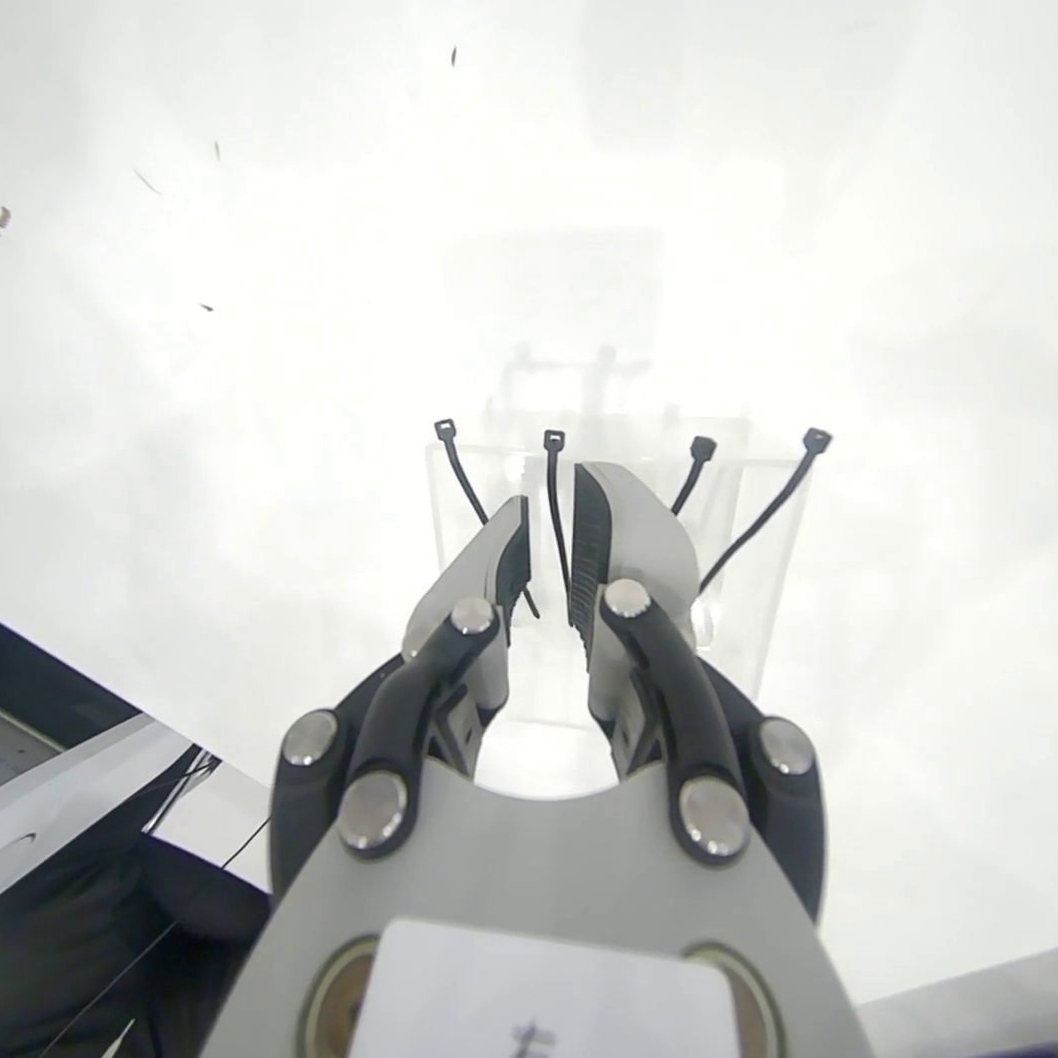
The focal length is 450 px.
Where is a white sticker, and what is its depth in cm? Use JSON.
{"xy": [449, 990], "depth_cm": 4.4}
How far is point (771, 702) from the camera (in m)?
0.176
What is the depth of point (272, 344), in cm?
15.6
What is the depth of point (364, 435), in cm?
16.3
